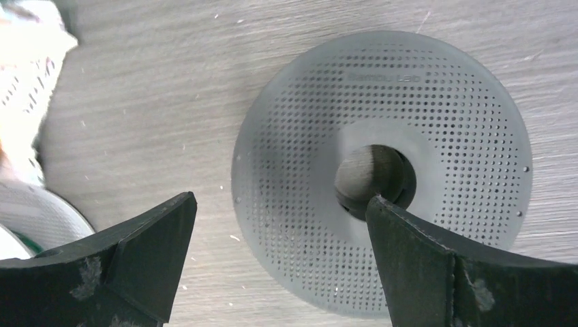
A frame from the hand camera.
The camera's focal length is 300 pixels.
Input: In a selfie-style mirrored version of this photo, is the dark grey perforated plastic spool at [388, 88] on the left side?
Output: yes
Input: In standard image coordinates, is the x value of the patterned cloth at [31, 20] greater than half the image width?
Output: no
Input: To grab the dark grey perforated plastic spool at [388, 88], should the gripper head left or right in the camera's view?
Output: right
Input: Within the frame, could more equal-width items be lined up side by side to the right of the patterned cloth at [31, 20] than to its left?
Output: yes
